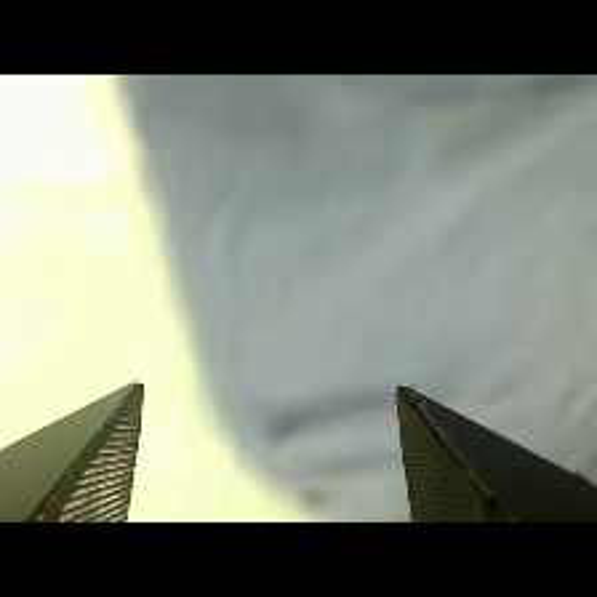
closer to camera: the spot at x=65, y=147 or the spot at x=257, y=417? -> spot at x=65, y=147
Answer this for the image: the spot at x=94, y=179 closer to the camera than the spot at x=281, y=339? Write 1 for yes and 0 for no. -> 1
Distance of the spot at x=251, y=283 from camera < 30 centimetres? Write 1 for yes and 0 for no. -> 1
